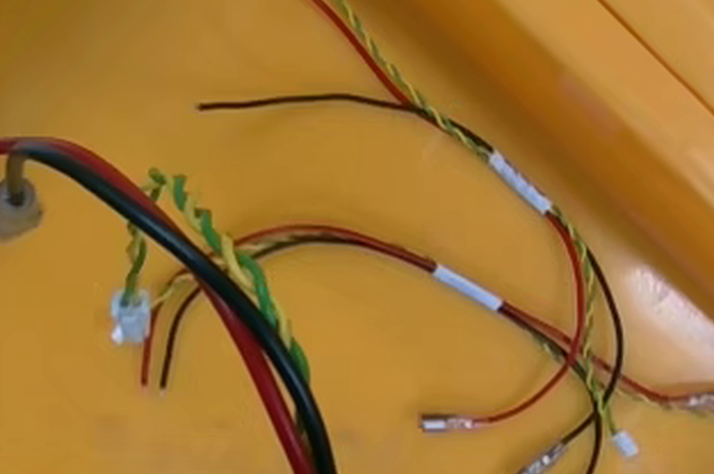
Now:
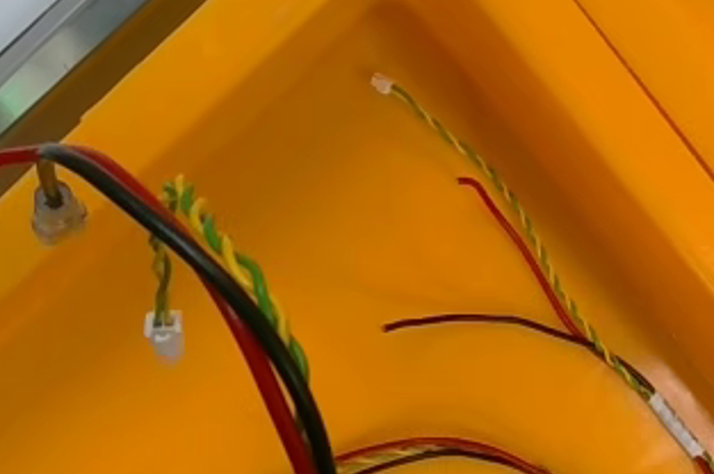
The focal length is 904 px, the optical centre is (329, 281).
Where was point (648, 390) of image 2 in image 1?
[487, 150]
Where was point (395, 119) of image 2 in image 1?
out of view
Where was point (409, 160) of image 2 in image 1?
out of view
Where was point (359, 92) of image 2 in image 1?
out of view
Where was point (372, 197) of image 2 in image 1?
out of view
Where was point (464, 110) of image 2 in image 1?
out of view
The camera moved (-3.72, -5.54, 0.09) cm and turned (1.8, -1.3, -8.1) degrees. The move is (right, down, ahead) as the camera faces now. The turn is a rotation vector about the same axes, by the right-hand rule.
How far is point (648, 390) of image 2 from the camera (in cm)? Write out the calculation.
Match in image 1: (487, 150)
Lens distortion: small
Without the rotation = (487, 150) rotated by (-1.8, 1.3, 8.1) degrees = (522, 203)
Parallax in y = 203 − 390 = -187 px
Pixels from centre = 203 − 281 = -78 px
Depth = (focal length × move down − pixels from centre × move ahead) ÷ parallax = (904 × (-5.54) − (-78) × 0.09) ÷ (-187) = (-5008.16 − (-7.02)) ÷ (-187) = -5001.14 ÷ (-187) = 26.7 cm
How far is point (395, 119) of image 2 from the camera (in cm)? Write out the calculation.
Match in image 1: out of view, so can't triangulate
Depth by eye ≈ 25.1 cm
